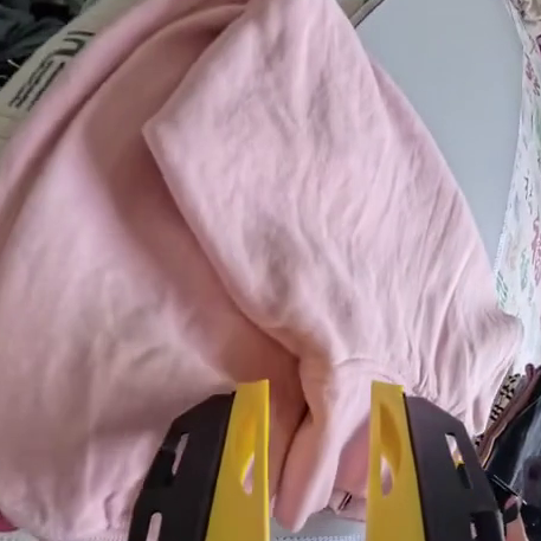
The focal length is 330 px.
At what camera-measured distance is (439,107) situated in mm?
390

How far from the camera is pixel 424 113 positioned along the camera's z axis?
0.366 meters

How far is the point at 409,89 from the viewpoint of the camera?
13.73 inches

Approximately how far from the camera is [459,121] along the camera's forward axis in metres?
0.422

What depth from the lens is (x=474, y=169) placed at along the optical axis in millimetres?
443

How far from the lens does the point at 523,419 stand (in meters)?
0.584

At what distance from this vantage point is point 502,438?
1.883 ft

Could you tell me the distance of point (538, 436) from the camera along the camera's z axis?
23.46 inches
